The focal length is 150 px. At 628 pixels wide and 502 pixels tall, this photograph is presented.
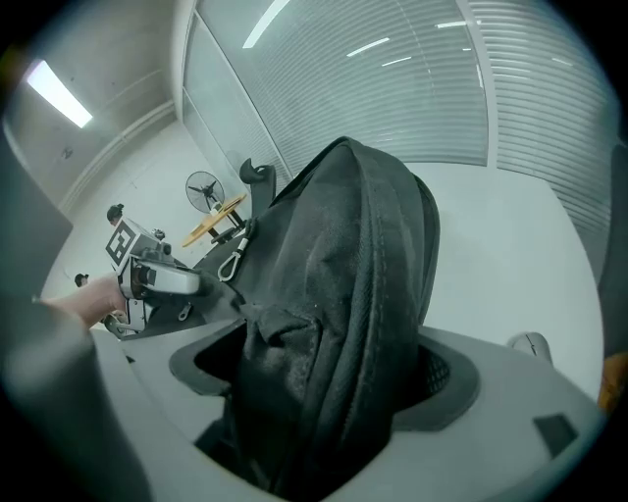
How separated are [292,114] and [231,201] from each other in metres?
1.24

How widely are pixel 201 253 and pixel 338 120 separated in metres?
3.13

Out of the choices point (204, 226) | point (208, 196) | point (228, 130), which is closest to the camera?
point (228, 130)

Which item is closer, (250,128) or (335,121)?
(335,121)

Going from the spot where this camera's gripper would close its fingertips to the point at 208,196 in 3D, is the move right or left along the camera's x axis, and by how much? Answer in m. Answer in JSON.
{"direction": "left", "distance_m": 1.818}

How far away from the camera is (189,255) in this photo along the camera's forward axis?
2.38m

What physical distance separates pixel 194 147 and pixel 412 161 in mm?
3180

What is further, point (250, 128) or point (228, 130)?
point (228, 130)

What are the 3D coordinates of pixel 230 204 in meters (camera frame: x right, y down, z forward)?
(-0.916, -0.483, 1.442)

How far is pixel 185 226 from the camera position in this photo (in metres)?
2.21

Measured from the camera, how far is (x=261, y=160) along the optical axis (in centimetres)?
110.1

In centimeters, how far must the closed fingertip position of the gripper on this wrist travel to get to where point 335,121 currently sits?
76.8

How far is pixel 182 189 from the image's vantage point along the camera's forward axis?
199.8cm

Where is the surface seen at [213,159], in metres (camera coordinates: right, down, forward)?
(-1.554, -1.377, 1.807)

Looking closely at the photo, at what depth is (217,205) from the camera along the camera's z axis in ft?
4.83

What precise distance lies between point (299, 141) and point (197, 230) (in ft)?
4.33

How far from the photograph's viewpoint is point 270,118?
716mm

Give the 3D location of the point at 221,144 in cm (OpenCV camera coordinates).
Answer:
(-107.6, -120.3, 132.9)

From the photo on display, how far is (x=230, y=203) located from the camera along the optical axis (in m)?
1.48

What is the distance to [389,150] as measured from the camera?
497mm

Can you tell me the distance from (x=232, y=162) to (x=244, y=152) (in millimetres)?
471

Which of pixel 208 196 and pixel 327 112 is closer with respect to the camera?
pixel 327 112

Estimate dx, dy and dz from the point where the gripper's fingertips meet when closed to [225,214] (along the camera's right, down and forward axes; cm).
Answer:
(-85.7, -38.9, 117.8)

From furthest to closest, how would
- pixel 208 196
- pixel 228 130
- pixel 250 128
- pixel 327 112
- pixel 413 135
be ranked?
pixel 208 196, pixel 228 130, pixel 250 128, pixel 327 112, pixel 413 135

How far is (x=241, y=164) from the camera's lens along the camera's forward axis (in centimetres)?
136.8

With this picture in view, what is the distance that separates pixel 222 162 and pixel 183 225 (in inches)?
58.01
